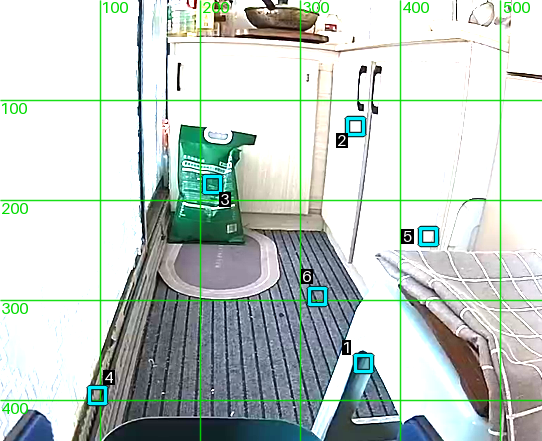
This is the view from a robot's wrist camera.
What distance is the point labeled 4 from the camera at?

61.8 centimeters

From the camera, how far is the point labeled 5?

80.4 centimeters

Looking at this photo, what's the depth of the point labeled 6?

121.5 centimeters

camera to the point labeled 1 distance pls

43.7 centimeters

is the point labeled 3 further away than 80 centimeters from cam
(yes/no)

yes

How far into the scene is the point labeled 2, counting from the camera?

126.0 centimeters

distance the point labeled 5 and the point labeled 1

44.0 centimeters

